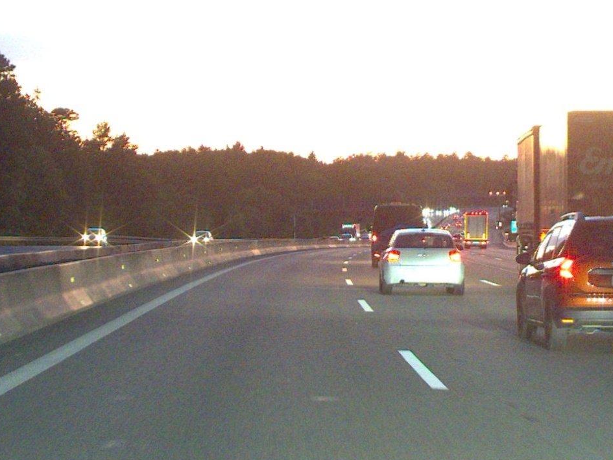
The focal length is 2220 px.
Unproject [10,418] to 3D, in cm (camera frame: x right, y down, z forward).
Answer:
(-234, 148, 1756)

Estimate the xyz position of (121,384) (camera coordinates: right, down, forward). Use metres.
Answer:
(-1.78, 1.48, 21.43)

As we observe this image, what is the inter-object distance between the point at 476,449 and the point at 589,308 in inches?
379

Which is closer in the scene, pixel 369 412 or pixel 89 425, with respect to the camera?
pixel 89 425

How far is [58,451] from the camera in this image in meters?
15.0

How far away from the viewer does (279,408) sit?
1881cm

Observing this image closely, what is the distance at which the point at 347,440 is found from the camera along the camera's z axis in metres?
15.9

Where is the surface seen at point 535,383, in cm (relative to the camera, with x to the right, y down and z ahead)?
(227, 151, 2204)

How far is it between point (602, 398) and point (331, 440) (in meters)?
4.76

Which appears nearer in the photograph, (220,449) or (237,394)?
(220,449)

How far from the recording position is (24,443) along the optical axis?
15.6 metres

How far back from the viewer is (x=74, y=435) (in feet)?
53.3

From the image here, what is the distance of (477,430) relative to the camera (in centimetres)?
1687

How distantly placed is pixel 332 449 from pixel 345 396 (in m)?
4.97

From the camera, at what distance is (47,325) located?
30400 mm

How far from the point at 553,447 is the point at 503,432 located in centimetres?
120

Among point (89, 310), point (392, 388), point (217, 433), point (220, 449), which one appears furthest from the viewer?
point (89, 310)

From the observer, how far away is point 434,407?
18962 millimetres

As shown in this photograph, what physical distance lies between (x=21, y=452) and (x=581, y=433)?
4.42 m

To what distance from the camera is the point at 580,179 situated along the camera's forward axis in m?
48.4

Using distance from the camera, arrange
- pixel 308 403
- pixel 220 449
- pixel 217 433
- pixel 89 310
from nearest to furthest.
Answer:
pixel 220 449 < pixel 217 433 < pixel 308 403 < pixel 89 310

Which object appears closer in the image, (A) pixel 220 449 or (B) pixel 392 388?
(A) pixel 220 449

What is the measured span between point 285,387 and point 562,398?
278cm
